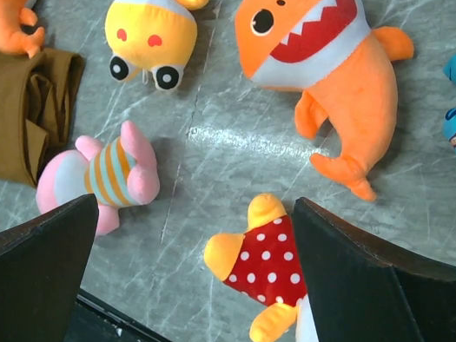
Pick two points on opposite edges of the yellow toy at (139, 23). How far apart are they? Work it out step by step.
Physical span ≈ 10.9 cm
Edge pixels: (105, 23), (195, 23)
Span in the image = 195 − 105 = 90 px
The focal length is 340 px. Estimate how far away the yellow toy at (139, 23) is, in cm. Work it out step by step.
Distance = focal length × physical span / span in the image = 340 × 10.9 / 90 = 41.2 cm
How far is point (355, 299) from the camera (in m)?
0.086
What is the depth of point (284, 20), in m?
0.289
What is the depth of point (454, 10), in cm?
31.2
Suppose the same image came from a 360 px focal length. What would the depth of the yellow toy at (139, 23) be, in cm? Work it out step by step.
Distance = focal length × physical span / span in the image = 360 × 10.9 / 90 = 43.6 cm
